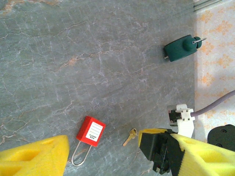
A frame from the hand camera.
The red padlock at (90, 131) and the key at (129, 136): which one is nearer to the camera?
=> red padlock
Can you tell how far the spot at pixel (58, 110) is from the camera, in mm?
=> 242
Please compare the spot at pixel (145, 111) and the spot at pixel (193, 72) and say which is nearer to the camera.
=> spot at pixel (145, 111)
